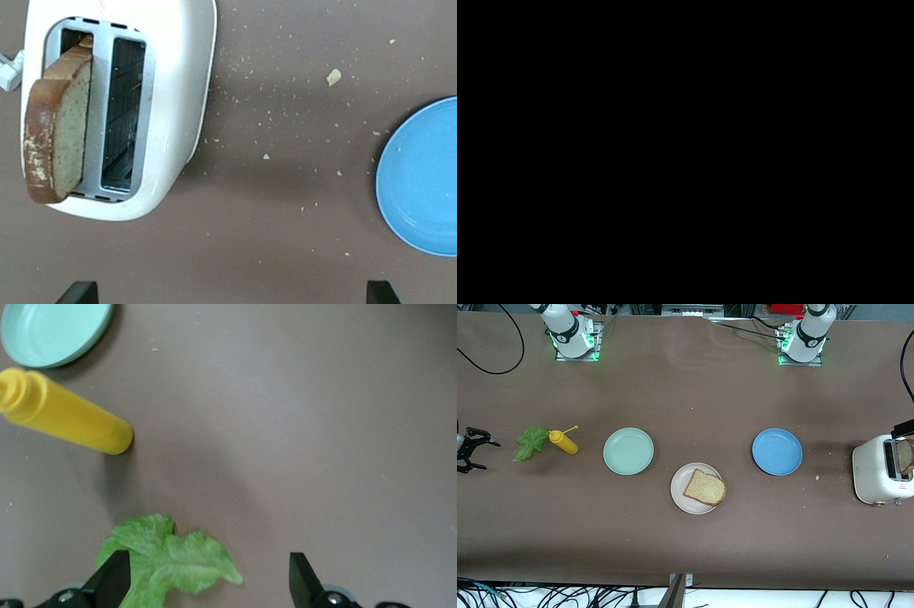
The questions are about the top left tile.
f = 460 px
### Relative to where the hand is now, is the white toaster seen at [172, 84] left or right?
left

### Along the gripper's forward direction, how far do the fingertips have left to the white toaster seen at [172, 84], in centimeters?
20.4

